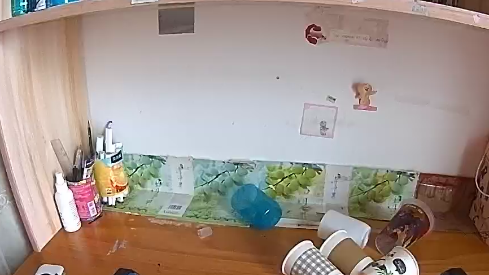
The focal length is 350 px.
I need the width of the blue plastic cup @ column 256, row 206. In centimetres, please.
Approximately 7.2 cm.
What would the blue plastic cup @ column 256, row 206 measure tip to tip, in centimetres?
Approximately 11.4 cm.
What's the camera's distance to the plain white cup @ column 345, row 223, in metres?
Approximately 0.644 m.
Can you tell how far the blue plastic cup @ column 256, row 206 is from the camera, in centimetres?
Approximately 69.2 cm.
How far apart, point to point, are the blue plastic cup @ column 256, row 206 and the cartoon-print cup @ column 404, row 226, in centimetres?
Approximately 29.2 cm.
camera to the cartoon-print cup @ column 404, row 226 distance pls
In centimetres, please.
Approximately 61.9 cm.
